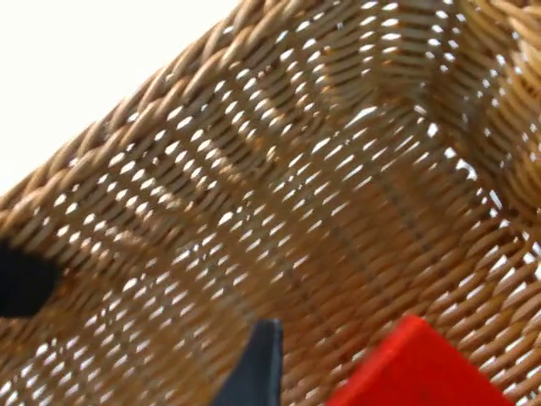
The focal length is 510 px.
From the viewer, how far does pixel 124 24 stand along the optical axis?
45.2 centimetres

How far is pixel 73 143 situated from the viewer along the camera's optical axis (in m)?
0.19

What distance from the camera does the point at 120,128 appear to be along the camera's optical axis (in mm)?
192

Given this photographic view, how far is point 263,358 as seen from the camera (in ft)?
0.32

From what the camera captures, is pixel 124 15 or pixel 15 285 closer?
pixel 15 285

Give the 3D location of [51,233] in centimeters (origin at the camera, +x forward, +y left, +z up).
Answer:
(20.2, 8.5, -0.6)

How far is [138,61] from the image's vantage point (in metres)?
0.43

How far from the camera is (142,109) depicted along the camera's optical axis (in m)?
0.19

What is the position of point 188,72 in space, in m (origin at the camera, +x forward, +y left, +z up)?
(0.191, 0.030, 0.054)

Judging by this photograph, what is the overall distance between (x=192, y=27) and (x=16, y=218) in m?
0.28

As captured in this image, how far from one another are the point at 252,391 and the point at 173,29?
39.7 cm

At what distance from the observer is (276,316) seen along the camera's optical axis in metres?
0.27

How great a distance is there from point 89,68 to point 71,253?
279 millimetres

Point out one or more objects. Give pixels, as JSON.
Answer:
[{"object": "cube", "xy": [418, 368]}, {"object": "basket floor", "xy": [321, 194]}]

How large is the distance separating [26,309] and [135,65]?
0.28m

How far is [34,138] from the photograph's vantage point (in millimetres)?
444
